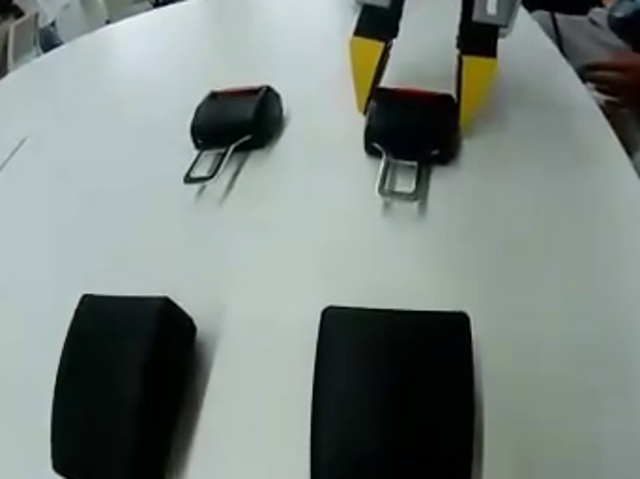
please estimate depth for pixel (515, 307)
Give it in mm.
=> 151
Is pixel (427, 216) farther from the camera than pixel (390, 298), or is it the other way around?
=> pixel (427, 216)
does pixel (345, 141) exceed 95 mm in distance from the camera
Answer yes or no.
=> Yes.
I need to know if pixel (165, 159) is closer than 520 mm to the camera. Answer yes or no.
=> Yes.
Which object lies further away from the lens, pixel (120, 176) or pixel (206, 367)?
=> pixel (120, 176)
